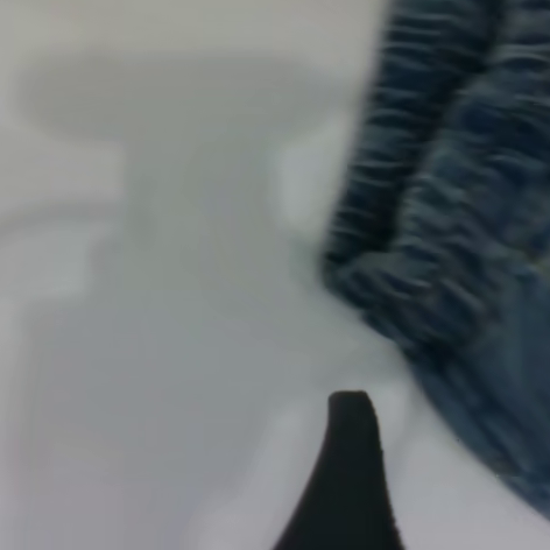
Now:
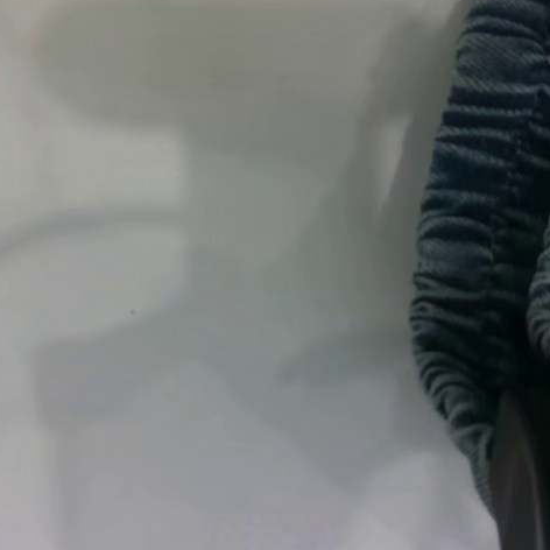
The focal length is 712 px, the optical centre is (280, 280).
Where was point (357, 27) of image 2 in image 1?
out of view
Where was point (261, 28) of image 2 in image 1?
out of view
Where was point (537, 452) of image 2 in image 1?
on the gripper
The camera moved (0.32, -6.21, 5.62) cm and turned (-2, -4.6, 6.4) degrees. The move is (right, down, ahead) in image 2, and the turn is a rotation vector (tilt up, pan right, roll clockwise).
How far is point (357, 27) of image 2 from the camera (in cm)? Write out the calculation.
In image 1: out of view, so can't triangulate
Estimated depth ≈ 26.6 cm
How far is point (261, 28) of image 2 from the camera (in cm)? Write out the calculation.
In image 1: out of view, so can't triangulate
Estimated depth ≈ 26.3 cm
